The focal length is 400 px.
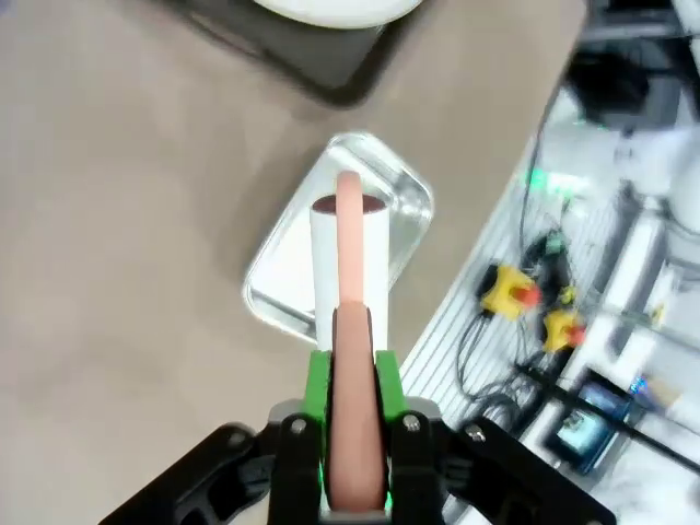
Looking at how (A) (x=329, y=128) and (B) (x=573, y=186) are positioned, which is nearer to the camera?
(A) (x=329, y=128)

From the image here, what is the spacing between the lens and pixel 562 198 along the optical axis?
710 mm

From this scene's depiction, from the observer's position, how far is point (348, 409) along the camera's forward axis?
119 mm

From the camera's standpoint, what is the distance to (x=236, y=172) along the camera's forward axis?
13.72 inches

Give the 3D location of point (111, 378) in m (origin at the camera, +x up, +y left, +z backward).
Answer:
(-0.111, 0.239, -0.341)

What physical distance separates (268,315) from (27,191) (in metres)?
0.25

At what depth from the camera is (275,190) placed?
0.37 meters

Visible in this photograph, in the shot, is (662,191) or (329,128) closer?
(329,128)

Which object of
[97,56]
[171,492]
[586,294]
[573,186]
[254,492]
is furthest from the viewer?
[586,294]

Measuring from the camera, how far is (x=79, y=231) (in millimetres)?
300

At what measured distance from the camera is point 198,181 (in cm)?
33.6

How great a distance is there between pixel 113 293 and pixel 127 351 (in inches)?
2.38

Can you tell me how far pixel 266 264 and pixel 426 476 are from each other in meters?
0.32

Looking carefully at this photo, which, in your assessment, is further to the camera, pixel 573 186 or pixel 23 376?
pixel 573 186

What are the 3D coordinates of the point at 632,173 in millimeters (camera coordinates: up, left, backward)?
(157, -467, -525)

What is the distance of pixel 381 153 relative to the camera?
1.138 ft

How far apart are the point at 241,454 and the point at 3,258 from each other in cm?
34.7

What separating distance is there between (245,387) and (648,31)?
182.6cm

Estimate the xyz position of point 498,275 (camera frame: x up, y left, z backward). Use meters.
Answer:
(-0.011, -0.266, -0.675)

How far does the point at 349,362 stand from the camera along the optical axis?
0.14 m

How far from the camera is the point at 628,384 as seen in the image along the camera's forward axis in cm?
106.5

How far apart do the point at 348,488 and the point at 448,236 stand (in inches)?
15.68

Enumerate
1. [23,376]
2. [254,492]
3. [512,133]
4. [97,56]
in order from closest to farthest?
1. [254,492]
2. [97,56]
3. [23,376]
4. [512,133]
